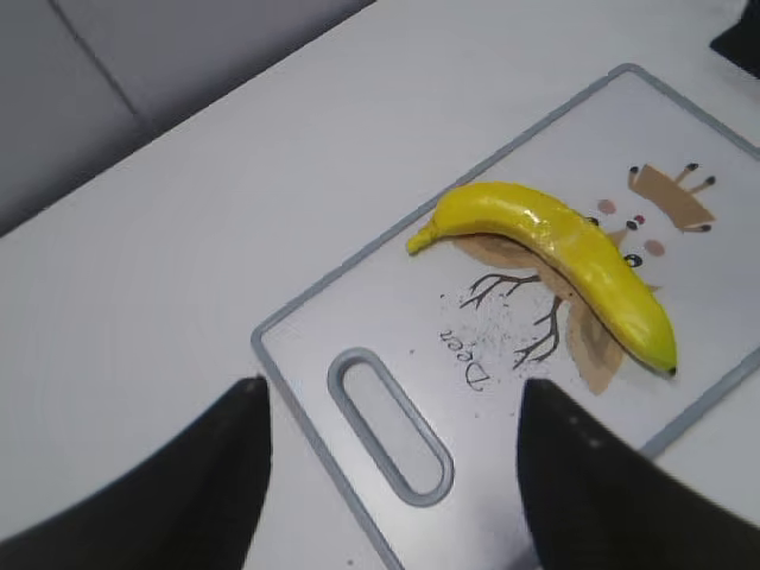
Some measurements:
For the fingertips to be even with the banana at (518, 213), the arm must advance 27.8 centimetres.
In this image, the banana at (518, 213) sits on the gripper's right.
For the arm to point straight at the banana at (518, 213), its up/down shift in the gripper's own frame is 3.0 centimetres down.
